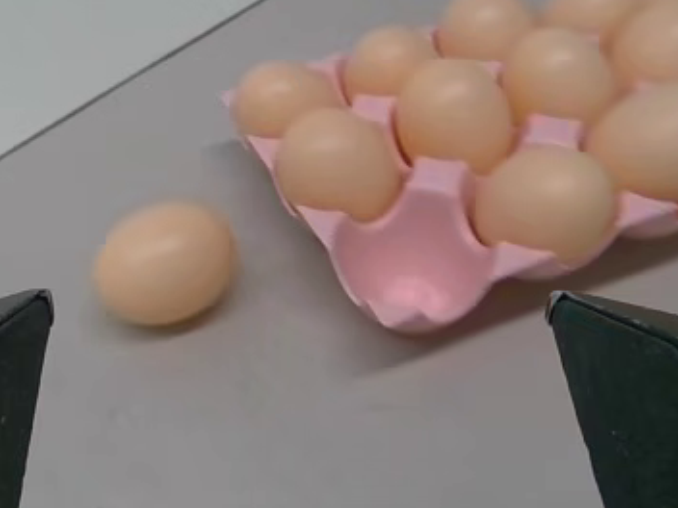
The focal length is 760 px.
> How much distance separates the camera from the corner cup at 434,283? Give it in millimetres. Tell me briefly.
Approximately 238 mm.
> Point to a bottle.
I can't answer that: there isn't a bottle in the photo.
